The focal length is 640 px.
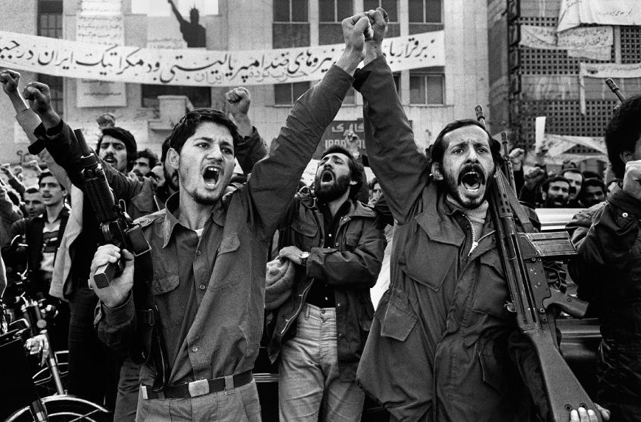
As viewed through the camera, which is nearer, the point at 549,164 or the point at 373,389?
the point at 373,389

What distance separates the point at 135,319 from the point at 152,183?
233cm

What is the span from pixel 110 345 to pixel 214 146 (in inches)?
33.9

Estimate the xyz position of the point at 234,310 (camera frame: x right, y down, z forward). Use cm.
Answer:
(-32, 37, 236)

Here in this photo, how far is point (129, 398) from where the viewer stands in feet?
10.7

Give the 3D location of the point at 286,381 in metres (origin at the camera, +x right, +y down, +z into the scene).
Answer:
(-0.21, 1.04, 3.89)

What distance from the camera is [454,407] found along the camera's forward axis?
2558 millimetres

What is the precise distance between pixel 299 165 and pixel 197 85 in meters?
18.6

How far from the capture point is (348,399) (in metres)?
3.87

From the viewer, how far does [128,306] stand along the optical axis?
224 centimetres

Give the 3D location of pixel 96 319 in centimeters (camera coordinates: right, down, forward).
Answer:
(-81, 40, 233)

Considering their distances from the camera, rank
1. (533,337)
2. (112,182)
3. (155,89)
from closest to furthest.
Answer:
(533,337), (112,182), (155,89)

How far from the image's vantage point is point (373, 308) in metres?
4.16

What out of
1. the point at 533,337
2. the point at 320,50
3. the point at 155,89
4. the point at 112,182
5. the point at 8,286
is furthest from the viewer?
the point at 155,89

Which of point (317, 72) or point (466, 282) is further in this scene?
point (317, 72)

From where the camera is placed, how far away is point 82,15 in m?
20.9

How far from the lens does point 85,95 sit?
21.8 m

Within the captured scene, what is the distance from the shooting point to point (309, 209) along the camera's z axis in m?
4.25

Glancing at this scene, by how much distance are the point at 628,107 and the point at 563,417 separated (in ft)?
5.29

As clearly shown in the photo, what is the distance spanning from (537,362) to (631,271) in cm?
67

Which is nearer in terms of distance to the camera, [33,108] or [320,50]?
[33,108]

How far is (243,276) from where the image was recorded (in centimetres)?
243

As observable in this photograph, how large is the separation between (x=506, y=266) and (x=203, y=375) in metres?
1.31
